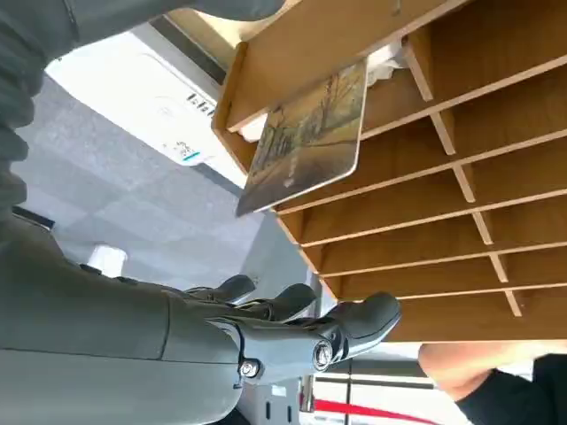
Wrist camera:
**Question:** From the camera's point of view, is the spot at pixel column 486, row 188 more than 8.4 cm away?
[1] No [2] Yes
**Answer:** 2

**Question:** I'm wondering how far the spot at pixel column 524, row 312 is from the spot at pixel column 499, row 188.
[1] 8.4 cm [2] 12.8 cm [3] 30.0 cm [4] 19.6 cm
**Answer:** 1

**Question:** Is the distance from the camera to the spot at pixel column 533, row 236 smaller than the distance from the camera to the spot at pixel column 203, row 50?
[1] No [2] Yes
**Answer:** 2

**Question:** Depth reading at the spot at pixel column 474, row 251?
[1] 8.7 cm [2] 18.8 cm
**Answer:** 2

**Question:** Work out how far the spot at pixel column 533, row 236 is from the spot at pixel column 554, row 330.
[1] 6.0 cm [2] 9.1 cm [3] 13.8 cm
**Answer:** 1

**Question:** In this image, which is closer: the spot at pixel column 499, row 188 or the spot at pixel column 554, row 330?
[1] the spot at pixel column 499, row 188 [2] the spot at pixel column 554, row 330
**Answer:** 1

**Question:** Measure the straight-line distance from the spot at pixel column 203, row 50 to the spot at pixel column 474, row 251.
[1] 74.0 cm [2] 144.9 cm [3] 37.8 cm [4] 19.3 cm
**Answer:** 4

